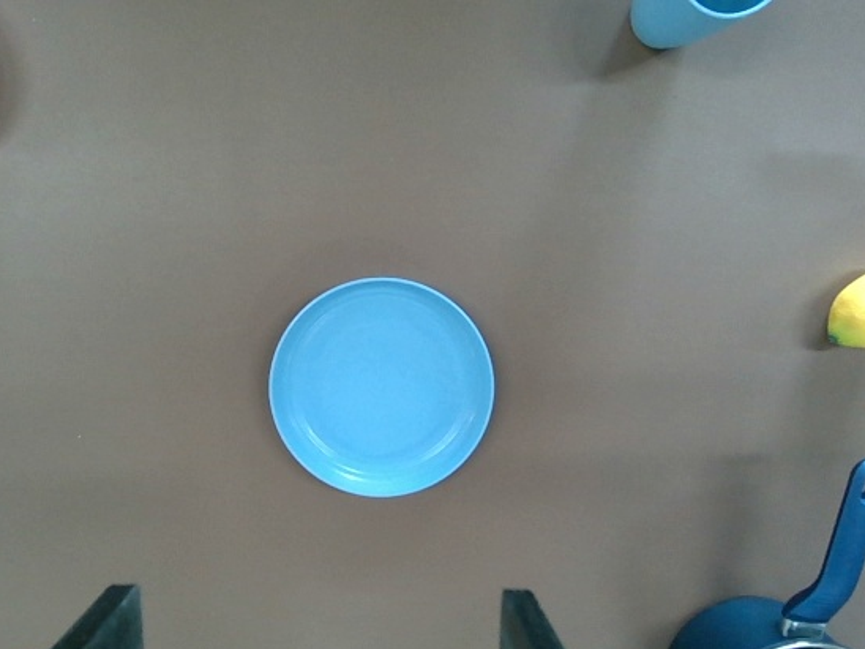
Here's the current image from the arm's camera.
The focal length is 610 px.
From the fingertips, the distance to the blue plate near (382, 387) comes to 39.5 cm.
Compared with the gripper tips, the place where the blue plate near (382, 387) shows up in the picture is higher.
